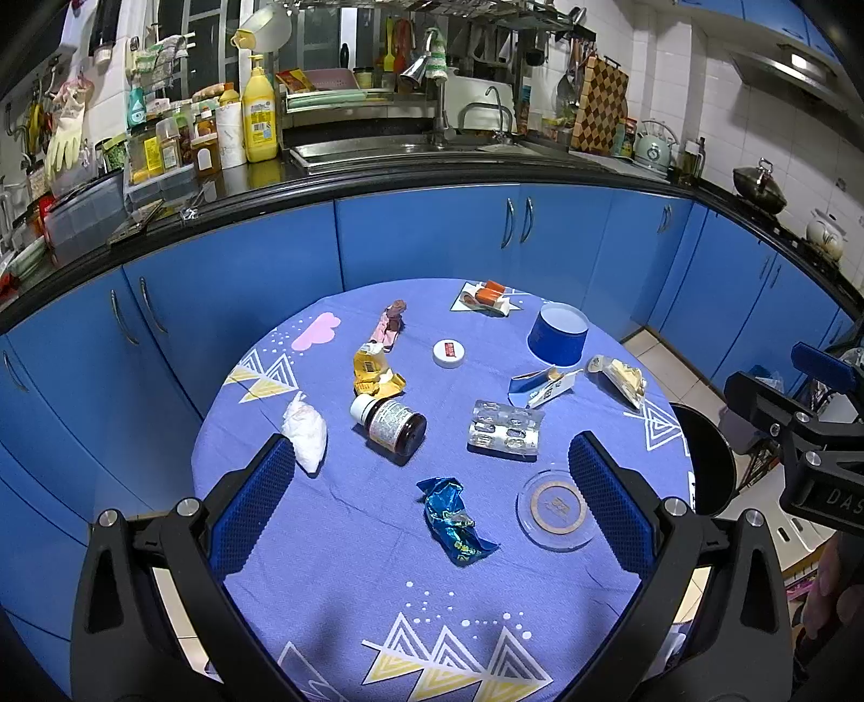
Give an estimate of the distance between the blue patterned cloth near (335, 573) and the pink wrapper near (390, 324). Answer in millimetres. Around 319 millimetres
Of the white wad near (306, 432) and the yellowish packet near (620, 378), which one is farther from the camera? The yellowish packet
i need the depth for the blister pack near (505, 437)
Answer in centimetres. Around 33.0 centimetres
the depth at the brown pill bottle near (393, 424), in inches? Around 11.3 inches
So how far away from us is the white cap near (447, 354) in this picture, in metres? Around 0.405 metres
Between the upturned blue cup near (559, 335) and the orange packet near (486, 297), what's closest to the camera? The upturned blue cup
